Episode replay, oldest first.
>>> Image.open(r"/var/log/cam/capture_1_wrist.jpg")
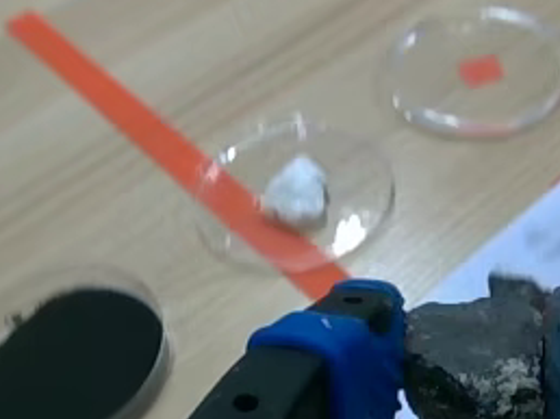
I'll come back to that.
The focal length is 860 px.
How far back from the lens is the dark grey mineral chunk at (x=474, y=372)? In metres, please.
about 0.137 m
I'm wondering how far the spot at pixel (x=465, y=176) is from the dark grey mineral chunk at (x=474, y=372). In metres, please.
about 0.254 m
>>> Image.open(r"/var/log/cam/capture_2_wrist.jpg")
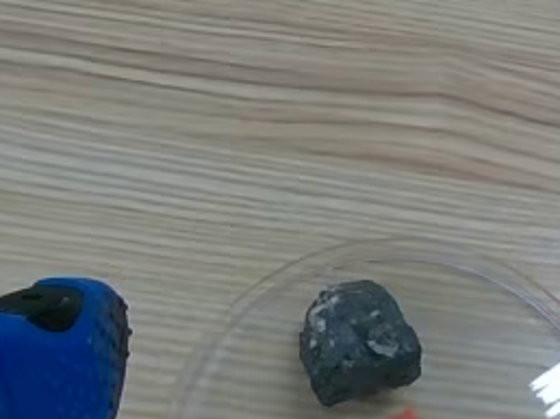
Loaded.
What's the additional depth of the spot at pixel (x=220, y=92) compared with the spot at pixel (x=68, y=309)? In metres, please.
about 0.100 m
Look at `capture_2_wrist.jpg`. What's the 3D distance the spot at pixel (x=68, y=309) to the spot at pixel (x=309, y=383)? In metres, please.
about 0.079 m
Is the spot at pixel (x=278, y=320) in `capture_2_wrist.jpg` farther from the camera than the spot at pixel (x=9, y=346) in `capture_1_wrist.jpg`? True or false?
false
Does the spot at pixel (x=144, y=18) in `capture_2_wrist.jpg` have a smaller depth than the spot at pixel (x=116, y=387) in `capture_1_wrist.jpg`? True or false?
true
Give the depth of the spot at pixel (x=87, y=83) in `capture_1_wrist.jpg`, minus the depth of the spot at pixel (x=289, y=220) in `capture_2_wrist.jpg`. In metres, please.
0.281 m
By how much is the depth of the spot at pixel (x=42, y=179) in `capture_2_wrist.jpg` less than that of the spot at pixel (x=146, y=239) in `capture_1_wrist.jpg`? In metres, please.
0.185 m
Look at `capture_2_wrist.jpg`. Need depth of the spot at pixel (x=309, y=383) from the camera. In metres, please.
about 0.175 m
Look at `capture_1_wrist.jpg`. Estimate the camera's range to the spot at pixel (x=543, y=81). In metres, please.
about 0.415 m
